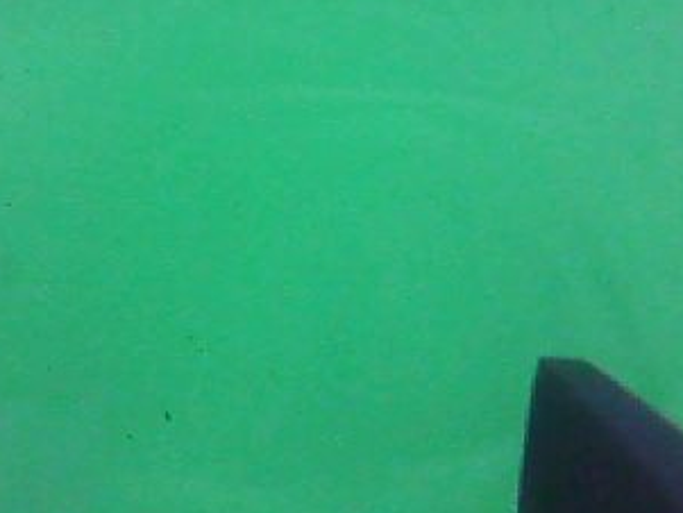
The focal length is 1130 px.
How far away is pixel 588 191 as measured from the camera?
0.47 metres

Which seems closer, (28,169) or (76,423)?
(76,423)

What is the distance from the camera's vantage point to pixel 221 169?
1.520ft

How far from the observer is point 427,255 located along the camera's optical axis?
44.7cm

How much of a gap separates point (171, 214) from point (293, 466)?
0.377 ft

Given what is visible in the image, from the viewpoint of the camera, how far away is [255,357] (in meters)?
0.41

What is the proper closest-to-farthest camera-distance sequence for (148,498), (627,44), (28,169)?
(148,498) → (28,169) → (627,44)

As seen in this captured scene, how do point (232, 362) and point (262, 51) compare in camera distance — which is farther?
point (262, 51)

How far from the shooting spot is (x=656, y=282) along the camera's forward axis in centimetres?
45.0

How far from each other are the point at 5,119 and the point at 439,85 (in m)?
0.19

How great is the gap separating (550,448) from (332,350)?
29.3cm

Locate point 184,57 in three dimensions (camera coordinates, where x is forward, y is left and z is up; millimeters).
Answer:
(500, 70, 89)

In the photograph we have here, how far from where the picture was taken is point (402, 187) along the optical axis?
1.528ft

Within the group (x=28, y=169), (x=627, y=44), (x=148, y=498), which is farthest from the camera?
(x=627, y=44)

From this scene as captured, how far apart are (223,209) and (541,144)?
13.8 cm

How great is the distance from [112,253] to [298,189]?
80mm

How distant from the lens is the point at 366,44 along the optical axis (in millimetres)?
515

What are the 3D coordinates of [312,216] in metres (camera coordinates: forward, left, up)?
(0.453, 0.012, 0.016)

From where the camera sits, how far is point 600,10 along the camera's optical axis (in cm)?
54.2

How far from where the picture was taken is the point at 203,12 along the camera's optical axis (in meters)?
0.52

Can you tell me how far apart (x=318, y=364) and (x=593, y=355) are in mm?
99

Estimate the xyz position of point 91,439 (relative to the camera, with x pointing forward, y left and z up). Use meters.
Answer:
(0.387, 0.085, -0.062)

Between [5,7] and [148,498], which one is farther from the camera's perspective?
[5,7]
